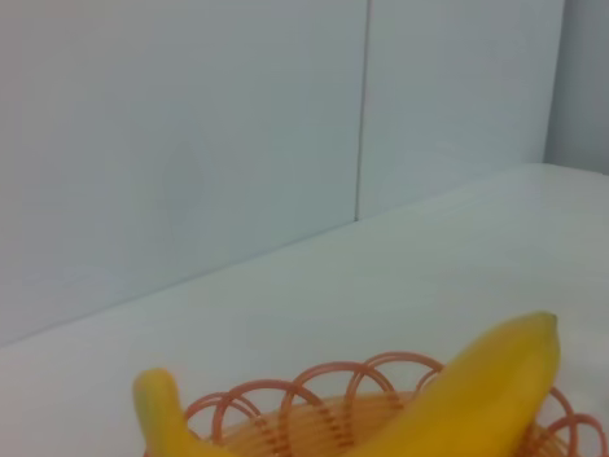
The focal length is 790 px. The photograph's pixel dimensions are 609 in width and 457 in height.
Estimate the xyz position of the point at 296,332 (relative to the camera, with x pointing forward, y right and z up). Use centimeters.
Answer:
(47.3, -0.5, -6.2)

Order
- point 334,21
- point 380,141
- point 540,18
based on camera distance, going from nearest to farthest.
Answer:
point 334,21 → point 380,141 → point 540,18

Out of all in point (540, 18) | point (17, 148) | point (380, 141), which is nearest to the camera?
point (17, 148)

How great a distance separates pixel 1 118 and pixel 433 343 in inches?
10.66

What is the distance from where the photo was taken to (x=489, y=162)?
84.2 cm

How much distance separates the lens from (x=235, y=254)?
57.1 cm

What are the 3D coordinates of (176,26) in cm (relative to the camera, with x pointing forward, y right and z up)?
(47.9, -7.7, 12.2)

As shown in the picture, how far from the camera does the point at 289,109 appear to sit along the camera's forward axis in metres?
0.58

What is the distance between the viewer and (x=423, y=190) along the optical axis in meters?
0.75

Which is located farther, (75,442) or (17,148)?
(17,148)

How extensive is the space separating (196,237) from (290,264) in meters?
0.08

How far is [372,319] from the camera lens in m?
0.50

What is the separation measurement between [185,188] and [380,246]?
181mm

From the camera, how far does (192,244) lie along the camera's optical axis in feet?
1.75

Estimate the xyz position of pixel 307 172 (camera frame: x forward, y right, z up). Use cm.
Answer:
(61.3, 0.2, 4.3)

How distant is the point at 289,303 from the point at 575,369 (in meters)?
0.17

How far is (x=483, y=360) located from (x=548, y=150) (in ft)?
2.20

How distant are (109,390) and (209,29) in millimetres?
234

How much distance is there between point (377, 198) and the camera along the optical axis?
699 mm

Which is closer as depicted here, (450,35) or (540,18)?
(450,35)

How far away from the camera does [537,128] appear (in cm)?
90.8

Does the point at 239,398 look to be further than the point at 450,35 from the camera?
No

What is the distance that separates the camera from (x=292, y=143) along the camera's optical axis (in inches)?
23.22
